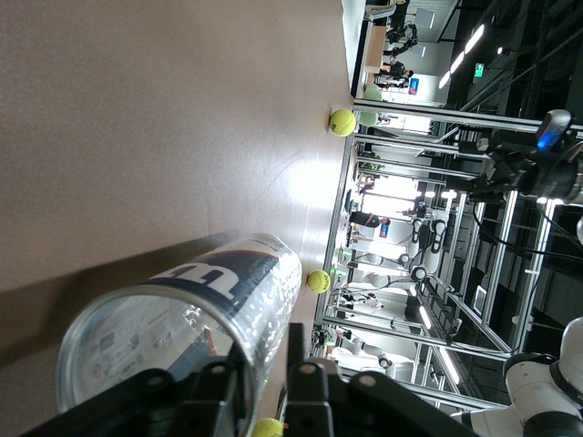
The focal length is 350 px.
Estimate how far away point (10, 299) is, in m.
0.121
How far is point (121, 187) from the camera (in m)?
0.168
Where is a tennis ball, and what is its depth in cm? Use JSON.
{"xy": [342, 120], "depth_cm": 90.3}
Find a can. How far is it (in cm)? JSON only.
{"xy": [233, 295], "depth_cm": 14.4}
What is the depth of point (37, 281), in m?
0.131
